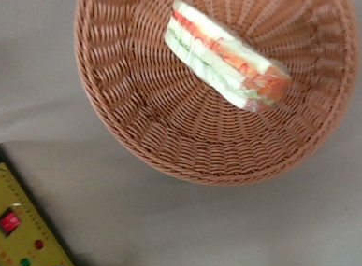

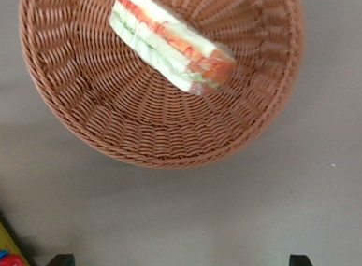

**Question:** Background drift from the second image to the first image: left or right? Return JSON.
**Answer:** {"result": "right"}

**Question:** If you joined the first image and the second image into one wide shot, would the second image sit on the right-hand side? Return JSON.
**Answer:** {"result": "yes"}

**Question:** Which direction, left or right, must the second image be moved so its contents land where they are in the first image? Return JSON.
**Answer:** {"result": "right"}

